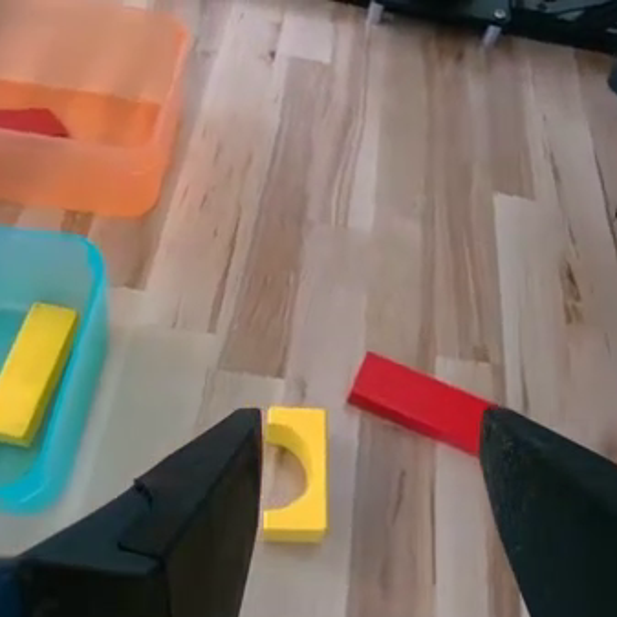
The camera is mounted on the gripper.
### Setting something down next to the yellow bar seen at [28, 372] but not between the red bar seen at [420, 401] and the yellow bar seen at [28, 372], which side of the yellow bar seen at [28, 372] should it go, right or left?
[A] right [B] left
[B] left

### In a left-right mirrored copy of the photo, which side of the yellow bar seen at [28, 372] is the red bar seen at [420, 401] on, left or right?
[A] right [B] left
[B] left

